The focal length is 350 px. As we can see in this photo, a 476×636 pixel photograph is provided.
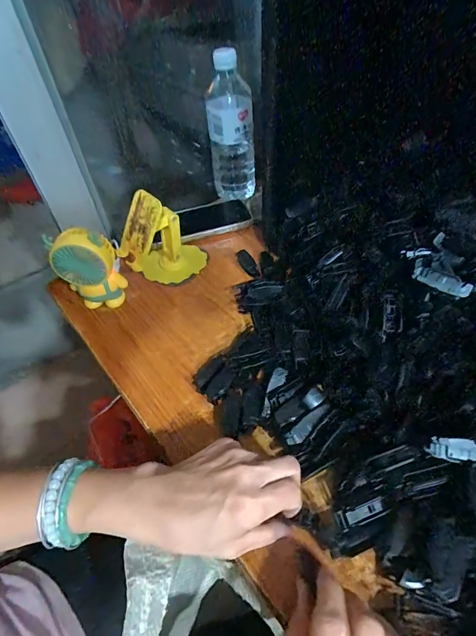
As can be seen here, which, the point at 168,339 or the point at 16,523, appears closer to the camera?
the point at 16,523

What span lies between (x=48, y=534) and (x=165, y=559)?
0.388 feet

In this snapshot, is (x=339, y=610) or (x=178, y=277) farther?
(x=178, y=277)

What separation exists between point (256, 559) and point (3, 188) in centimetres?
204.1

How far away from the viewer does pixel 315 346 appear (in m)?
0.355

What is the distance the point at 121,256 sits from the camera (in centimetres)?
45.8

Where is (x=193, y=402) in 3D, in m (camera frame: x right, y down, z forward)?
(-0.046, 0.087, 0.359)

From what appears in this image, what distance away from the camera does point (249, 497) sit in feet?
0.748

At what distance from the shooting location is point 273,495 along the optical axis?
23.8 centimetres

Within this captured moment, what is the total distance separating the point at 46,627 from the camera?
1.056 feet

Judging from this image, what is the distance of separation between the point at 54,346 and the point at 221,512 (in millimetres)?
1250

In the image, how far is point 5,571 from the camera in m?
0.365

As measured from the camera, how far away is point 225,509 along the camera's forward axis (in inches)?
8.97

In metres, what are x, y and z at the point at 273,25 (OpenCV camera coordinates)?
(0.043, -0.349, 0.418)

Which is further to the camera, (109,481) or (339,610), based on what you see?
(109,481)

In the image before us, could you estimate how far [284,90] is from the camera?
1.660 feet

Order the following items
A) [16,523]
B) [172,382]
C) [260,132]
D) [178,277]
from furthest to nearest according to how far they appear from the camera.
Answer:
1. [260,132]
2. [178,277]
3. [172,382]
4. [16,523]

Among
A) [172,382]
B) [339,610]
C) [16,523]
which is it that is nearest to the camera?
[339,610]

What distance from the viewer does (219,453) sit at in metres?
0.261

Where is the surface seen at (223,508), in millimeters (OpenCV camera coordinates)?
(-10, 124, 228)

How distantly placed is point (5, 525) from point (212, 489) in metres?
0.168

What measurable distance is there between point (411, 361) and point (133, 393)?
277 mm

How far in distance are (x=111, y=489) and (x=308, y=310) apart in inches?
9.77
